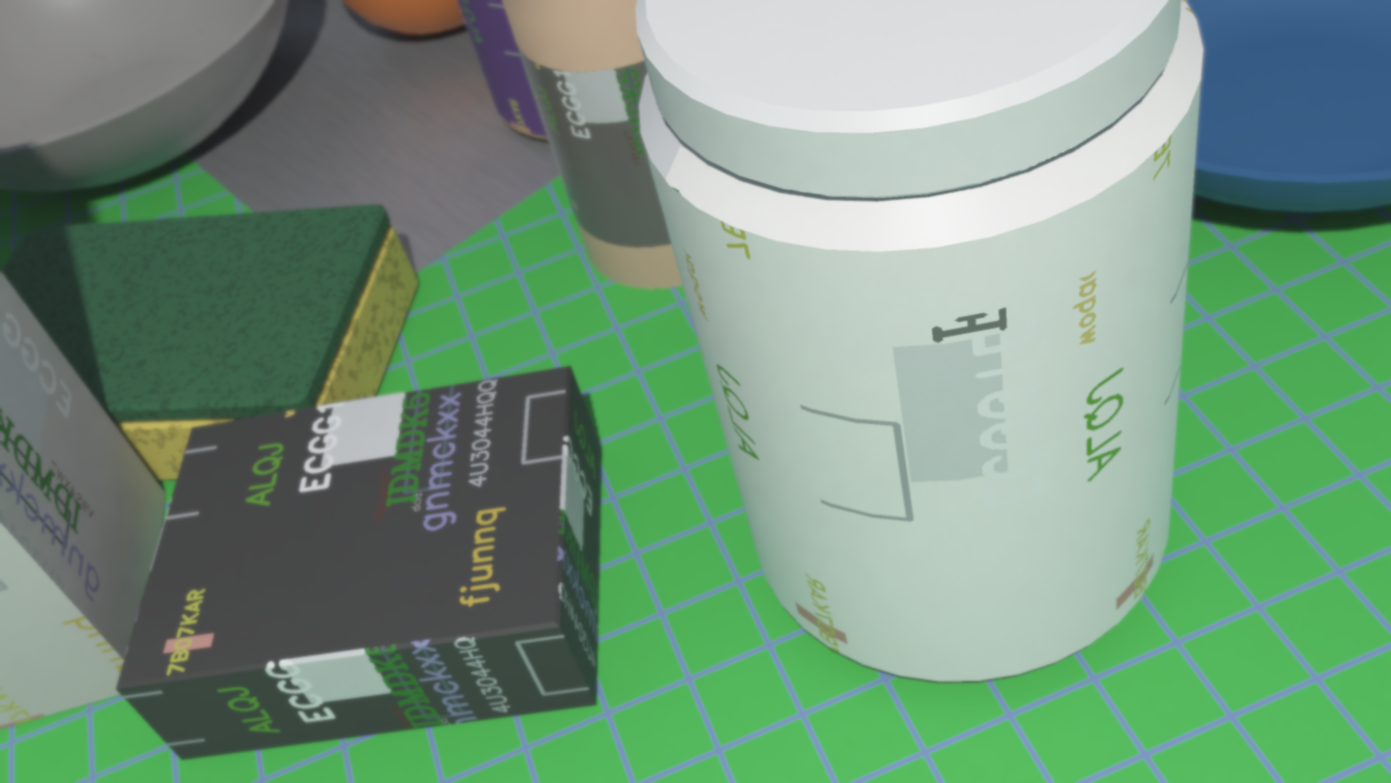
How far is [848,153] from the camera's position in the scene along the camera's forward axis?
0.632 feet

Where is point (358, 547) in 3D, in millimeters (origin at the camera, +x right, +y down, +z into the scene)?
(-72, 33, 301)

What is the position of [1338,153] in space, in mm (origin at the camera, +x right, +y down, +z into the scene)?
(165, -61, 364)

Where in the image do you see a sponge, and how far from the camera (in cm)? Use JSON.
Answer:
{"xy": [218, 314], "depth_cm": 36.8}

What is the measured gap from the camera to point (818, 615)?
0.285 m

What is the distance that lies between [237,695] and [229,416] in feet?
0.265

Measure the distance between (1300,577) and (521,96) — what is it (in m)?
0.257

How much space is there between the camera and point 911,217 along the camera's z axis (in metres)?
0.198

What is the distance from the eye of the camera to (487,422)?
1.047 feet

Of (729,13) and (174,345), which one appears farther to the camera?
(174,345)

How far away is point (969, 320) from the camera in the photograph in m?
0.208

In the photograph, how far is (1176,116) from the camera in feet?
0.675

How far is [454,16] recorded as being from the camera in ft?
1.565

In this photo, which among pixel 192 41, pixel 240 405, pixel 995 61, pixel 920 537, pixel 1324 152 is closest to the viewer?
pixel 995 61

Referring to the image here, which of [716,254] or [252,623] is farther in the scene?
[252,623]

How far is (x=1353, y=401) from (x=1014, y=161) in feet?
0.533

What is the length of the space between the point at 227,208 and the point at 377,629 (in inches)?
8.51

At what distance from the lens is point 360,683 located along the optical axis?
29.0 centimetres
